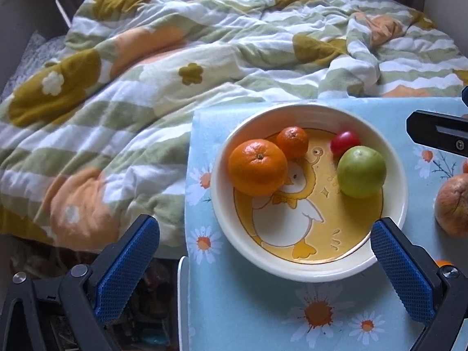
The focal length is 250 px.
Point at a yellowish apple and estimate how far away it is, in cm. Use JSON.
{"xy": [462, 213], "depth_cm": 19.1}
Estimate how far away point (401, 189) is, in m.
0.231
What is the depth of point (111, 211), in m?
0.443
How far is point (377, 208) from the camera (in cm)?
24.6
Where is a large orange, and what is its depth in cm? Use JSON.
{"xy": [257, 167], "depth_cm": 23.0}
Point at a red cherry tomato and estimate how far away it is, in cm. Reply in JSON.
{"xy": [344, 141], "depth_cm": 27.3}
